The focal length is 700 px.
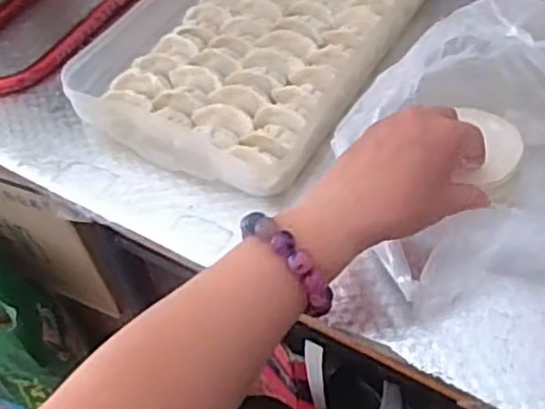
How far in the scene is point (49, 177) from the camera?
1.868 feet

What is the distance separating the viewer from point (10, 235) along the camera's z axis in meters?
0.833

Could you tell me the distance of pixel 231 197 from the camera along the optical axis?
1.788 feet

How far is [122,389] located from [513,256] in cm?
27.6

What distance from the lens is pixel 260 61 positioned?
598 millimetres

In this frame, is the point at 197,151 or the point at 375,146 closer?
the point at 375,146

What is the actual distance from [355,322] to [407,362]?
0.140ft

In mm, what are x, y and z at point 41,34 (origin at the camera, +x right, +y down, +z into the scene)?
(-228, -168, 691)

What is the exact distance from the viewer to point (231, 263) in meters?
0.397

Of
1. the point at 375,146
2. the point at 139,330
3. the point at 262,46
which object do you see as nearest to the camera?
the point at 139,330

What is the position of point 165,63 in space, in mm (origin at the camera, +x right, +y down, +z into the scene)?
(-91, -120, 599)

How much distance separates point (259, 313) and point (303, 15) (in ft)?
1.096

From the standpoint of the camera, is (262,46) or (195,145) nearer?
(195,145)

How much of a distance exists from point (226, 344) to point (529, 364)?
201 millimetres

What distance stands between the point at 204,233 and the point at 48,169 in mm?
150

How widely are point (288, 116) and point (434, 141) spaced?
0.169 metres

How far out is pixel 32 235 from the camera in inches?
32.35

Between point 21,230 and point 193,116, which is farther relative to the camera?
point 21,230

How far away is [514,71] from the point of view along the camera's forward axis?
1.698 feet

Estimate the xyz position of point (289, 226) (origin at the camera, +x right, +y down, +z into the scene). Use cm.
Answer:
(1.0, 1.3, 39.5)

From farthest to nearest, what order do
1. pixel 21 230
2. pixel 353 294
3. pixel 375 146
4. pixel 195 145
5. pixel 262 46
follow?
pixel 21 230
pixel 262 46
pixel 195 145
pixel 353 294
pixel 375 146

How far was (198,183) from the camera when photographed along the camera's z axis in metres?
0.555

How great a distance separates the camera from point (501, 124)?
0.520 meters
